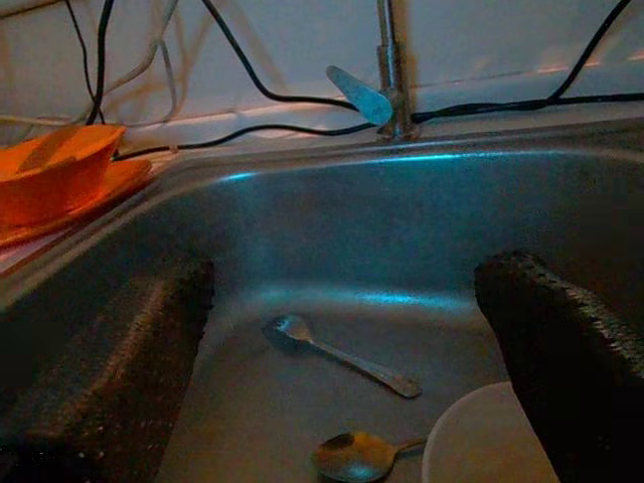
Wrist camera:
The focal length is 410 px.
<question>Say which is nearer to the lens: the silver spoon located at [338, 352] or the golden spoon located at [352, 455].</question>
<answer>The golden spoon.</answer>
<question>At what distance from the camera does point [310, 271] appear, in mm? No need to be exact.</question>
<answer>Roughly 465 millimetres.</answer>
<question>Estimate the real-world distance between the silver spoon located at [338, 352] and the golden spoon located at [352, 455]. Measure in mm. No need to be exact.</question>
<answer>Roughly 113 millimetres.</answer>
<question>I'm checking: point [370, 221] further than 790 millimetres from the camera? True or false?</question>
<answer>False.</answer>
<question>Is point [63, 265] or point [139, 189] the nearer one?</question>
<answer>Point [63, 265].</answer>
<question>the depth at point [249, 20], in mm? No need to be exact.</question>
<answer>Roughly 442 millimetres.</answer>
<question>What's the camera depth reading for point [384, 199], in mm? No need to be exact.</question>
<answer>Roughly 406 millimetres.</answer>
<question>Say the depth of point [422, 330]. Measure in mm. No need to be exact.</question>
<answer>Roughly 416 millimetres.</answer>
